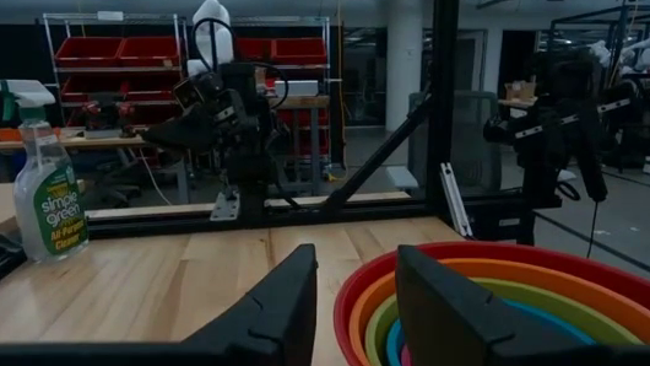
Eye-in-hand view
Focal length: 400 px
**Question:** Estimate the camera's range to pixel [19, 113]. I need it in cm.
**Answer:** Close to 60 centimeters.

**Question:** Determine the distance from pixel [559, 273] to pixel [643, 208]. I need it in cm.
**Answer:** It comes to 405 centimeters.

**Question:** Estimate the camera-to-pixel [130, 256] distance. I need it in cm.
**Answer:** It's roughly 64 centimeters from the lens.

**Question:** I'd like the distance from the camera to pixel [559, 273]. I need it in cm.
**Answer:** 34 centimeters.

